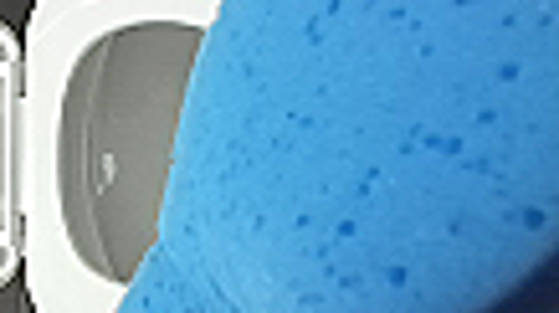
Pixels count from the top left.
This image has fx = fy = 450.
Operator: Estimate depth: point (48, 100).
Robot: 442 millimetres
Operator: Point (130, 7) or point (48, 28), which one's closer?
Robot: point (130, 7)
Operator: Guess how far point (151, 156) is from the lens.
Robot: 497 millimetres
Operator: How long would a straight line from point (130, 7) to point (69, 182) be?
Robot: 195 millimetres
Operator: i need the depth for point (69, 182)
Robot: 443 millimetres
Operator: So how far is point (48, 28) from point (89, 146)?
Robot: 126 millimetres
